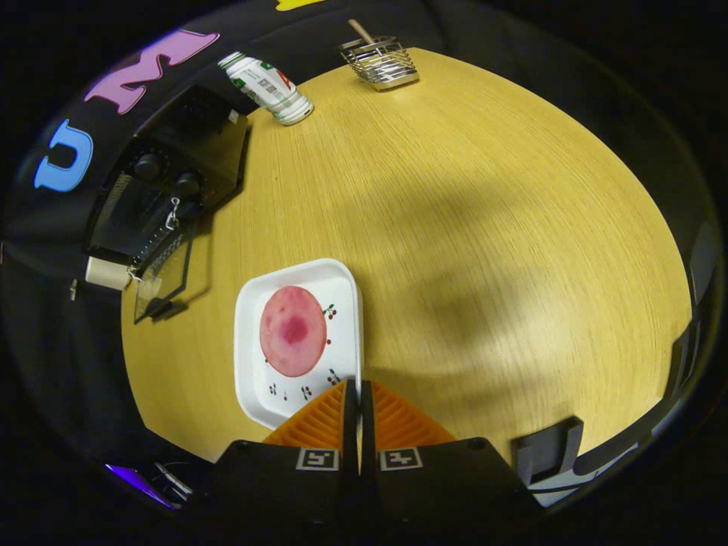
the black toaster oven @ (174,178) camera depth (centimetres):
22.6
the wooden table @ (478,249) z-depth (centimetres):
16.9
closer to camera (the spot at (362,157) vs the white square plate @ (250,364)):
white square plate @ (250,364)
estimated 3D distance, the spot at (339,206) to the spot at (440,379) (centimetres):
19.2
